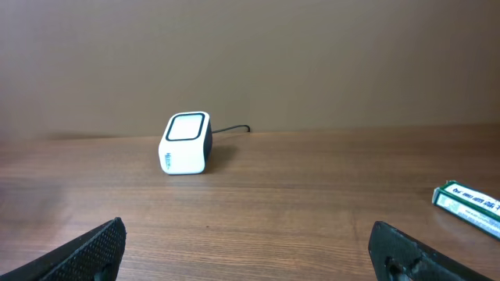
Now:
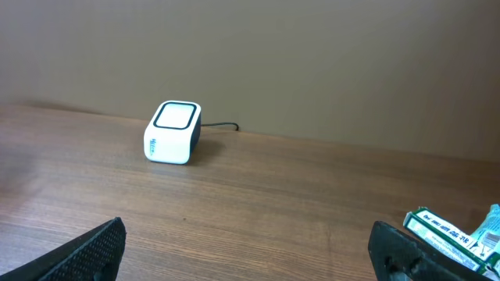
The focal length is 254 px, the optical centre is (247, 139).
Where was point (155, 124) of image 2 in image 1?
[168, 138]
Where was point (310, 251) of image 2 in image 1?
[337, 242]
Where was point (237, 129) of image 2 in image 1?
[248, 131]
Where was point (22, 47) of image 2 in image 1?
[37, 86]
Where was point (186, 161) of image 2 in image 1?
[202, 169]
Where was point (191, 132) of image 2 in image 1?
[203, 140]
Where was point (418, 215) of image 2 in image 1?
[446, 189]
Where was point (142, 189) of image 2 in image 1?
[164, 203]
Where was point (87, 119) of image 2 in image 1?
[104, 143]
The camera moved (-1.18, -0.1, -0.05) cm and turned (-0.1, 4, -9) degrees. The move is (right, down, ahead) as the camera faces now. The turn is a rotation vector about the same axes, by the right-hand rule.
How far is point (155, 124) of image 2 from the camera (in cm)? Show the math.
Same point in image 1: (168, 138)
Lens distortion: small
Corrected for the turn = (168, 138) rotated by (0.1, -4, 9) degrees = (149, 123)
Disparity in x = 149 - 155 = -6 px, too small to triangulate
Estimated depth ≈ 48.4 cm
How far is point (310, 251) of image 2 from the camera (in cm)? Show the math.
Same point in image 1: (337, 242)
Lens distortion: small
Corrected for the turn = (337, 242) rotated by (0.1, -4, 9) degrees = (301, 251)
Disparity in x = 301 - 310 = -9 px, too small to triangulate
Estimated depth ≈ 31.8 cm
